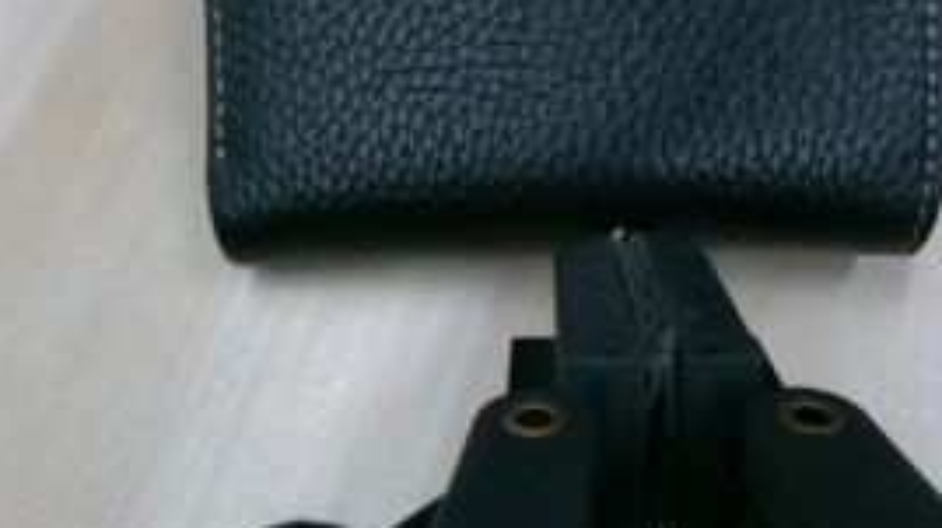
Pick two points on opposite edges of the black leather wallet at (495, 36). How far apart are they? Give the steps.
Actual span ≈ 9.7 cm
Edges: (213, 40), (941, 32)
Span in pixels = sqrt((941 - 213)^2 + (40 - 32)^2) = 728 px
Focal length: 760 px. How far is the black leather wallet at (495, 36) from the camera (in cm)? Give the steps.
Depth = focal length * actual span / span in pixels = 760 * 9.7 / 728 = 10.1 cm
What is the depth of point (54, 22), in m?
0.13
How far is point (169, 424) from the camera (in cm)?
11.2
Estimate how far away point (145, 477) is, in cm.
10.9
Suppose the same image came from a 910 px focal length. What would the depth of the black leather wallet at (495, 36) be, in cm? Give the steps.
Depth = focal length * actual span / span in pixels = 910 * 9.7 / 728 = 12.1 cm
